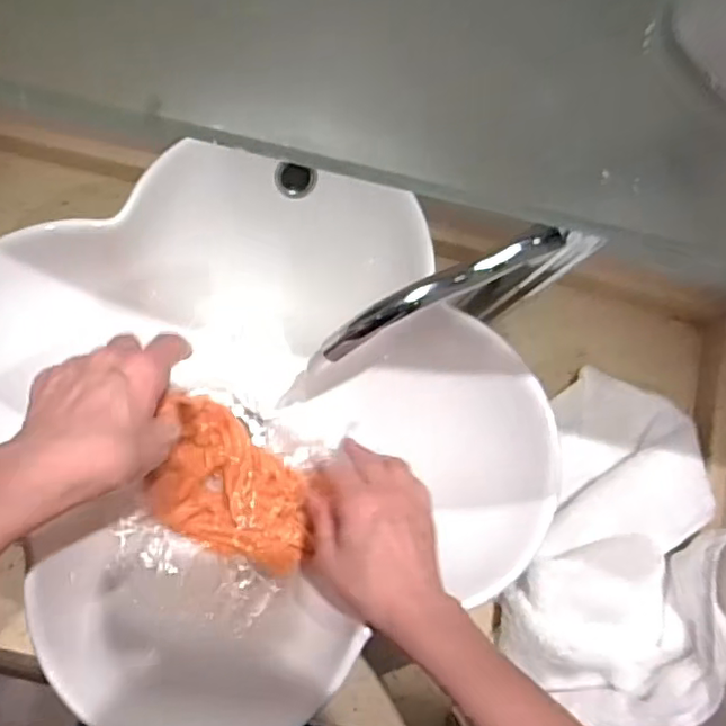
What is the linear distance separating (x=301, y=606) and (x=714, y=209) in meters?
0.52

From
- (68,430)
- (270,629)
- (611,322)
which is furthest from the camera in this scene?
(611,322)

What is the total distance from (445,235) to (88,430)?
0.48 m

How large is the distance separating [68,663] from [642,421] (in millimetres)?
612

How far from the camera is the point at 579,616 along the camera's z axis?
660 millimetres

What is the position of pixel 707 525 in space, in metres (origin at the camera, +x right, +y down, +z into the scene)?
(0.325, 0.163, 0.716)

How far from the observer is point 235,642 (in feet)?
1.77

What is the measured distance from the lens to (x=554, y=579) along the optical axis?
658 millimetres

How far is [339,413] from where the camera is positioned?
2.140 feet

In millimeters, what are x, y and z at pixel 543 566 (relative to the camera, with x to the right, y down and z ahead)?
(163, 194, 659)

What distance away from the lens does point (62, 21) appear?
16.73 inches

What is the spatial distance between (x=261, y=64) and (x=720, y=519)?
23.88 inches

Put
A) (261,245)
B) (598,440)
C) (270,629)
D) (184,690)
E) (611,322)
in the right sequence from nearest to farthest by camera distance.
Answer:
(184,690) → (270,629) → (261,245) → (598,440) → (611,322)

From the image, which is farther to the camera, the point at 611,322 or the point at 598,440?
the point at 611,322

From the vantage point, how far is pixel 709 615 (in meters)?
0.66

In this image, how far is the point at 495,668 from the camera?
0.44 metres

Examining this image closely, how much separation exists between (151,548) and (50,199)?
1.340 feet

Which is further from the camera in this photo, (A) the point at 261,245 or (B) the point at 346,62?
(A) the point at 261,245

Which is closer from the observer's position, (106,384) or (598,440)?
(106,384)

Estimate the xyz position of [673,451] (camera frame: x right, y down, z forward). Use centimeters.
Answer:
(30.3, 9.5, 74.6)

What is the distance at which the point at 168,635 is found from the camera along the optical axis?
52.8cm

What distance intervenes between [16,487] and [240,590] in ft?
0.99

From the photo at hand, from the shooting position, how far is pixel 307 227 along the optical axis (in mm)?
631
